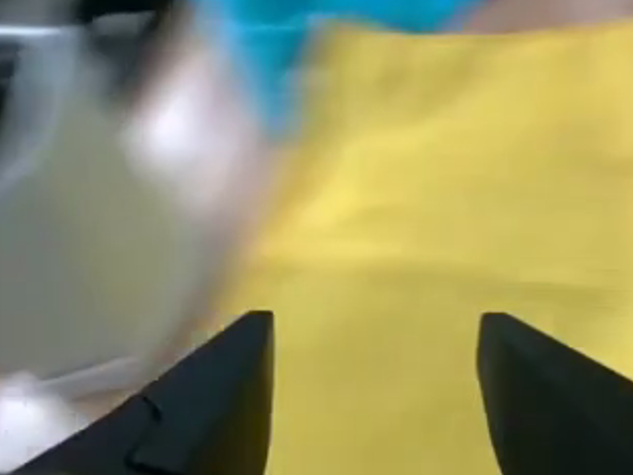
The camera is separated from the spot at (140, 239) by 30.5 cm.
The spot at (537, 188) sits 30.9 cm from the camera.
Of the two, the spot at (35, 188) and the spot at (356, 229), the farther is the spot at (356, 229).
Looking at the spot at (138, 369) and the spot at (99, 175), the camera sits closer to the spot at (99, 175).
